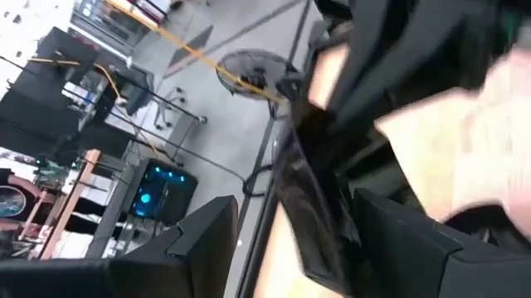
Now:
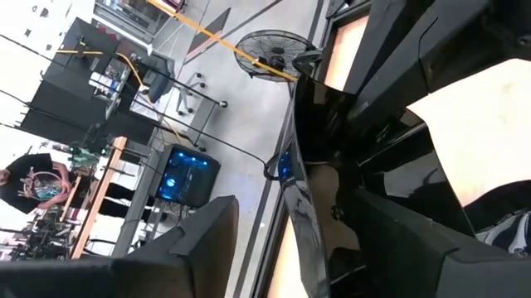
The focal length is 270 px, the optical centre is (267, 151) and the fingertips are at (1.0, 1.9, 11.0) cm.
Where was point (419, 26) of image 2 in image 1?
[385, 65]
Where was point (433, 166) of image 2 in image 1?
[399, 182]
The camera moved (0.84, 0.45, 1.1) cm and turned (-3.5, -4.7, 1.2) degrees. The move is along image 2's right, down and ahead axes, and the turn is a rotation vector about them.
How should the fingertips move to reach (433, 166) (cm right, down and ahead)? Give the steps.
Same point in image 1: (399, 182)
Lens distortion: small
Without the rotation = (399, 182) rotated by (3.5, 4.7, -1.2) degrees = (427, 163)
Parallax in x = 427 − 433 = -6 px, too small to triangulate
Depth ≈ 12.0 cm
Right of the camera = (x − centre x) × depth ÷ focal length = (433 − 267) × 12.0 ÷ 270 = 7.4 cm
Down from the camera = (y − centre y) × depth ÷ focal length = (166 − 151) × 12.0 ÷ 270 = 0.7 cm
From the fingertips = (right, down, depth) − fingertips = (7.4, 0.7, 12.0) − (1.0, 1.9, 11.0) = (6.4, -1.2, 1.0) cm
Would the fingertips close on that exact spot? no
